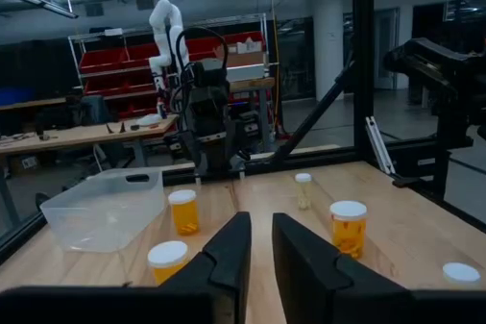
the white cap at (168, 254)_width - 4.5 cm
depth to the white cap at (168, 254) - 34.7 cm
